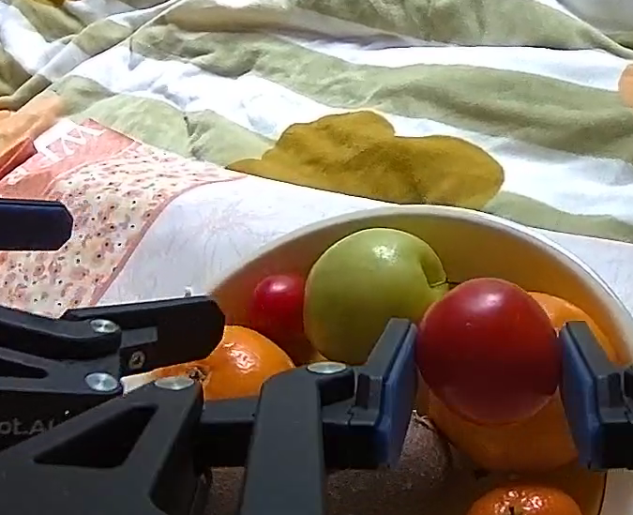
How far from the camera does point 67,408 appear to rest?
0.432 feet

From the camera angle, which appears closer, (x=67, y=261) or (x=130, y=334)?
(x=130, y=334)

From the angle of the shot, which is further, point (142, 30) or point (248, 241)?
point (142, 30)

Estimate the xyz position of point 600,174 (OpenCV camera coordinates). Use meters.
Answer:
(0.227, -0.065, 0.525)

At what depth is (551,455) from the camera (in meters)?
0.202

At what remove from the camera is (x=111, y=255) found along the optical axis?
0.396 metres

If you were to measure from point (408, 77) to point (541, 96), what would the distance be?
156mm

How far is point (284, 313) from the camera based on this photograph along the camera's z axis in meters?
0.276

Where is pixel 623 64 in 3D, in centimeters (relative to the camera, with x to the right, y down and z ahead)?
(27.6, -17.5, 57.5)

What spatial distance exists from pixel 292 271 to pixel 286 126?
45.9 cm

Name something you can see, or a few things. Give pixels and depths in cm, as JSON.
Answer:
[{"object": "bowl", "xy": [595, 290], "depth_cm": 22.8}]

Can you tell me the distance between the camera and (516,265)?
25.8 cm

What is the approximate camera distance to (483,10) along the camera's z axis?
706 millimetres

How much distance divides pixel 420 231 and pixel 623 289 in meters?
0.089

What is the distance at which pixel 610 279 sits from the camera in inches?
11.01

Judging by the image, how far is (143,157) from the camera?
497 mm

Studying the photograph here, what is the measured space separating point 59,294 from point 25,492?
13.58 inches

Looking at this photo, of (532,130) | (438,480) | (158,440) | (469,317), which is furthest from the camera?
(532,130)
